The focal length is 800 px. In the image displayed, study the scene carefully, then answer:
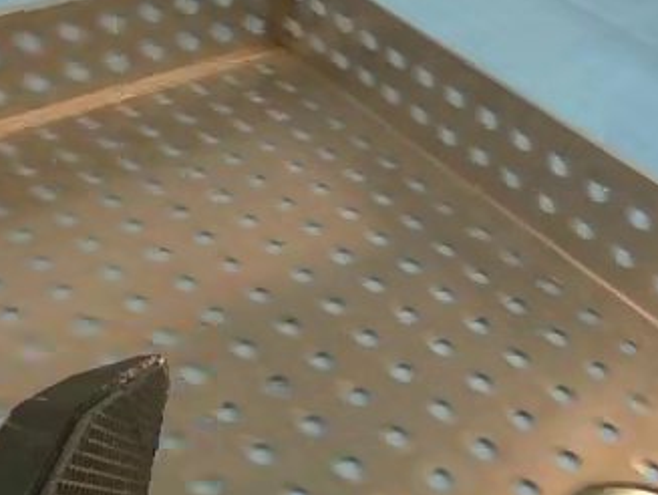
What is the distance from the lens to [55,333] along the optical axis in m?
0.210

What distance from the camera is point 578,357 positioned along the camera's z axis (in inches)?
8.79

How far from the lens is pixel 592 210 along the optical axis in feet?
0.805

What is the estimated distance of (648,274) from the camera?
9.33 inches

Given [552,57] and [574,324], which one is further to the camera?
[552,57]

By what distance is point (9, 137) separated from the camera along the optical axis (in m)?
0.268

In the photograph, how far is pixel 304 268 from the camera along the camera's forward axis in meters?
0.239

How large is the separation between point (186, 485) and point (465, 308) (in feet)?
0.317

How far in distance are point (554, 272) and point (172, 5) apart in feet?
0.524

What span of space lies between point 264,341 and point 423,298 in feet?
0.163

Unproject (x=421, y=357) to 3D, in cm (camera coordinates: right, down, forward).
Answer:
(2.5, 3.0, 21.8)

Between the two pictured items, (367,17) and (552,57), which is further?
(552,57)

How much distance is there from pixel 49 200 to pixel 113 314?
0.176 feet

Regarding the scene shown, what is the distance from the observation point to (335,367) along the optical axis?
0.213m

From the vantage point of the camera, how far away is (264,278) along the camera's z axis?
0.768 ft

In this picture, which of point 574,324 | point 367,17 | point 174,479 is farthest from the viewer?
point 367,17

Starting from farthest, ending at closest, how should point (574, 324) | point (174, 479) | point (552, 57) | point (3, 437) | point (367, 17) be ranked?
1. point (552, 57)
2. point (367, 17)
3. point (574, 324)
4. point (174, 479)
5. point (3, 437)

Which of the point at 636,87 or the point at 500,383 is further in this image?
the point at 636,87

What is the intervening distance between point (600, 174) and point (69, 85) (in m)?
0.177

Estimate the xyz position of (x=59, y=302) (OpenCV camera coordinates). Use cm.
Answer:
(-7.4, 1.5, 21.8)

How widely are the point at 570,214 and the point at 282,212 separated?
90mm

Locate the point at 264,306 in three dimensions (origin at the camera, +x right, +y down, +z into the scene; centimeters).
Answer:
(-1.8, 1.7, 22.6)

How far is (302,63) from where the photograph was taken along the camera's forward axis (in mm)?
321
